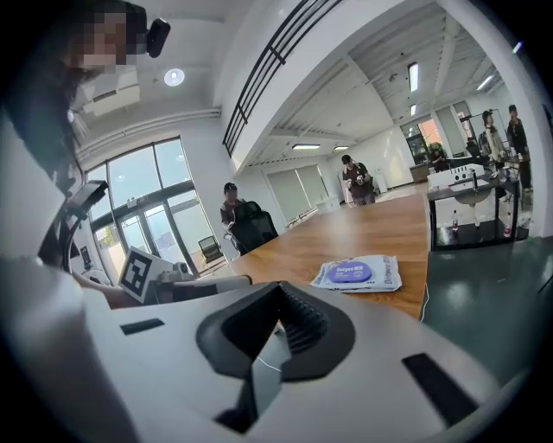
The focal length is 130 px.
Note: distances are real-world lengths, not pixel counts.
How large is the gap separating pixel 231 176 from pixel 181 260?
10.039 feet

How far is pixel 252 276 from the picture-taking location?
1.939 ft

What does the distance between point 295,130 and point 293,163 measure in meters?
2.45

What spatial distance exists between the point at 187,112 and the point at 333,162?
6312mm

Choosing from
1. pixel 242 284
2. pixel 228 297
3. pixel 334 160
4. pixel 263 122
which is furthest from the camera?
pixel 334 160

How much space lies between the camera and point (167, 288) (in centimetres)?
12.1

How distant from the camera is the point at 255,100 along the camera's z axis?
2.09m

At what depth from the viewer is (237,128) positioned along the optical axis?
3053 millimetres

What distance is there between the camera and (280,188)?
4991mm

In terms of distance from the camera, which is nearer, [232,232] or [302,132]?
[232,232]

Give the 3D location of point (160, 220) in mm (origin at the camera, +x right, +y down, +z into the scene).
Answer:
(-3491, 91, 3118)

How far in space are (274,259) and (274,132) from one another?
284.5 cm

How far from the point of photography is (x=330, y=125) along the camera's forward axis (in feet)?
10.70

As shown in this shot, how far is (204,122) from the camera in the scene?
3649 mm

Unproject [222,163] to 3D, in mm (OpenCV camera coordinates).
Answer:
(-1800, -1743, 3919)

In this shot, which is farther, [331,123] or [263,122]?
[331,123]

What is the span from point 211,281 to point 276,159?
5151mm

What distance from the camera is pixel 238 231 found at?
3.710ft

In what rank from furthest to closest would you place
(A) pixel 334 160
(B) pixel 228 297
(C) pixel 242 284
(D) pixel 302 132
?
1. (A) pixel 334 160
2. (D) pixel 302 132
3. (C) pixel 242 284
4. (B) pixel 228 297

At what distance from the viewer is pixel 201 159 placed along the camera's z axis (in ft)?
11.80

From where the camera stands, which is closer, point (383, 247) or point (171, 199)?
point (383, 247)

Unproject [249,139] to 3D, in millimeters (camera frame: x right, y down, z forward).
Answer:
(-627, -1723, 2624)

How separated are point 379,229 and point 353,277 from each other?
1.127 feet
